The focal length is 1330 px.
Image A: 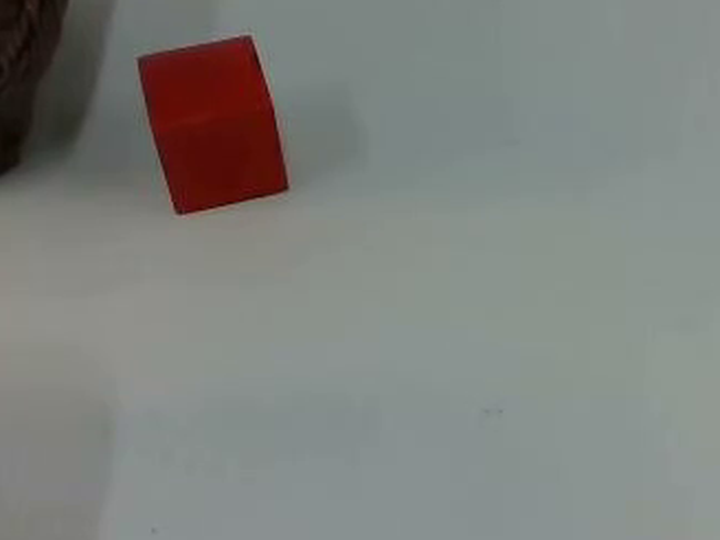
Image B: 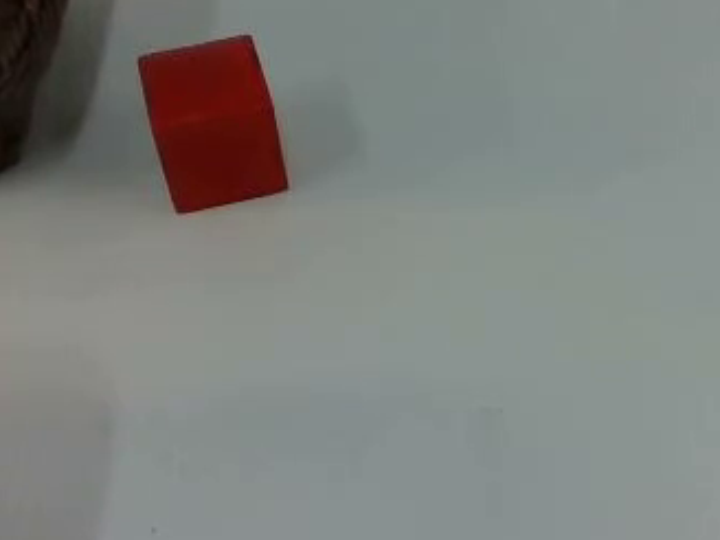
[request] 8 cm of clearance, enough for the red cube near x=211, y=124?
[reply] Yes.
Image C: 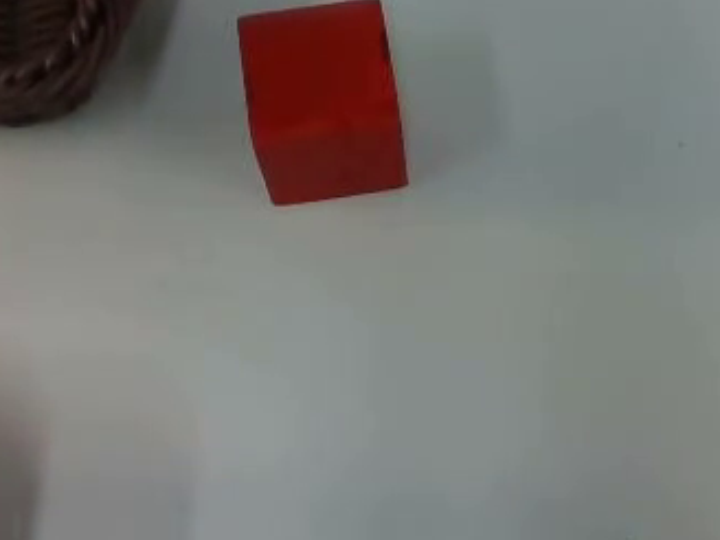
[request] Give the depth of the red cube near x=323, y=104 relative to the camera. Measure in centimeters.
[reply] 43.7 cm.
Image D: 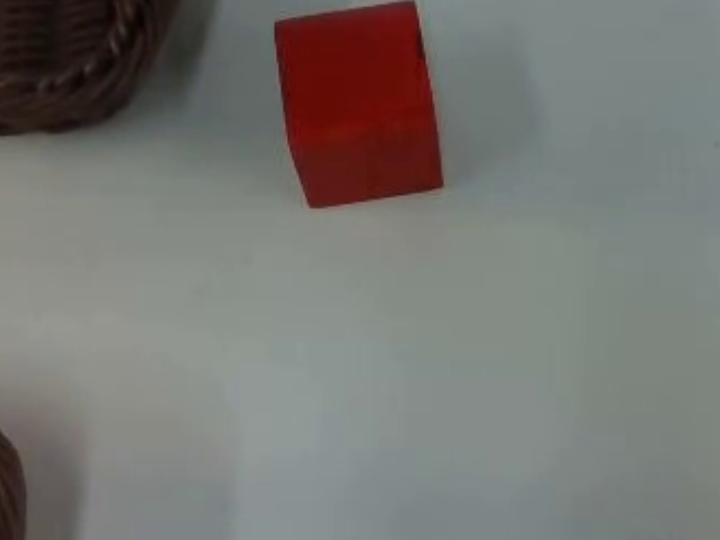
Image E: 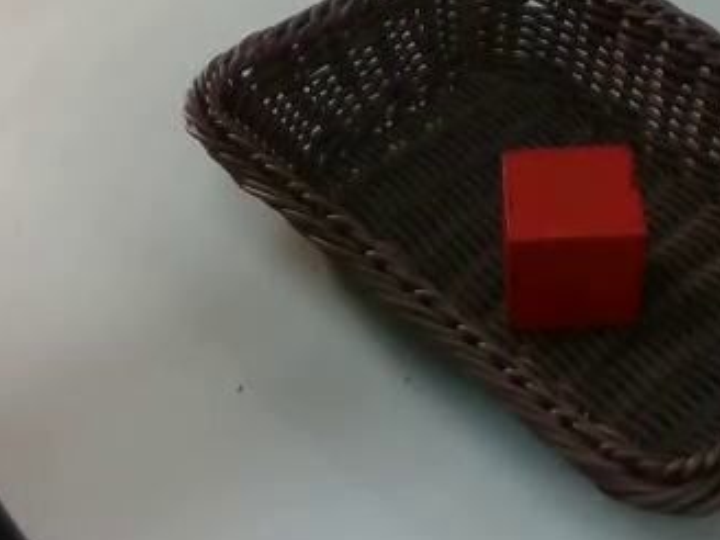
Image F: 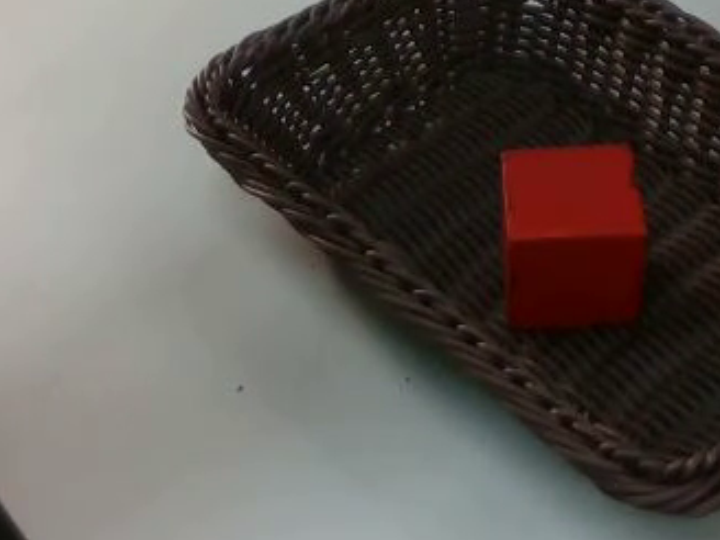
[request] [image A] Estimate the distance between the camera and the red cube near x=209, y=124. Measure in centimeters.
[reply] 53.6 cm.
